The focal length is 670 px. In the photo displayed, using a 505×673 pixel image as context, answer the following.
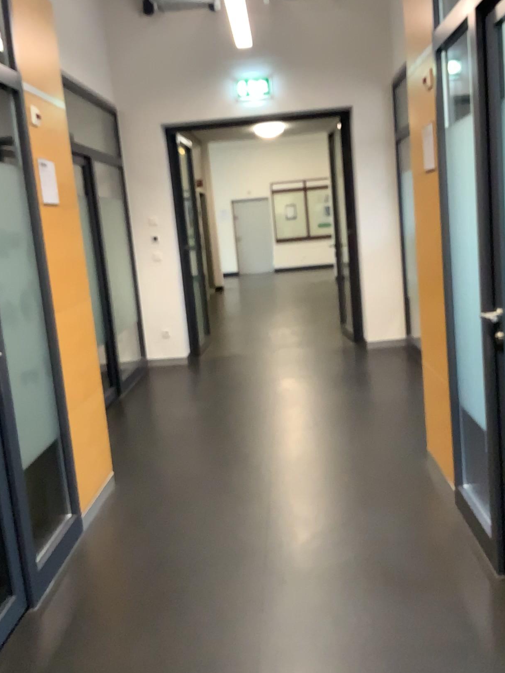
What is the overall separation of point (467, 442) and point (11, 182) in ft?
7.51

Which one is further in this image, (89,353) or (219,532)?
(89,353)

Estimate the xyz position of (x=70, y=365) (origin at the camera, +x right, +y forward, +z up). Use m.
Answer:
(-0.91, 3.37, -0.14)

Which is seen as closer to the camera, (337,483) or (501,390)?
(501,390)

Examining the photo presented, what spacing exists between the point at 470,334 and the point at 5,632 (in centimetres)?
209

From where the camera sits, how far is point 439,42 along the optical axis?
8.73 ft

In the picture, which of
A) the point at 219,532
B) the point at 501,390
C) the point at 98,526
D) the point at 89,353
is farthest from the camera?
the point at 89,353

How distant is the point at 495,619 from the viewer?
227 cm

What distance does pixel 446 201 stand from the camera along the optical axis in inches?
121

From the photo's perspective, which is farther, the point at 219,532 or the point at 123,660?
the point at 219,532

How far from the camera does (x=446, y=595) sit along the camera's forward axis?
245cm

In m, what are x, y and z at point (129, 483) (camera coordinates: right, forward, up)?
(-0.70, 3.87, -0.84)

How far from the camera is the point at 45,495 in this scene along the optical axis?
3.20 metres

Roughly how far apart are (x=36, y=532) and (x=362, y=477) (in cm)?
166

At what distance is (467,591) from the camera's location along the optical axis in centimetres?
245

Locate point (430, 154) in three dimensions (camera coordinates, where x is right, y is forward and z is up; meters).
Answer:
(0.80, 2.98, 0.82)

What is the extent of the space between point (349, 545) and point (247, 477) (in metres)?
0.99

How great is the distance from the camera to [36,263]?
3.05m

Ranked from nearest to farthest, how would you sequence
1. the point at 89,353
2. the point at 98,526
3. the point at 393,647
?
1. the point at 393,647
2. the point at 98,526
3. the point at 89,353

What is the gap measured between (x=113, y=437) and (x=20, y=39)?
266 centimetres

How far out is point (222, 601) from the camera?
2.56m

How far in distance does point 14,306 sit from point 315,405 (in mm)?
2646

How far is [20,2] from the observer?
3049 millimetres
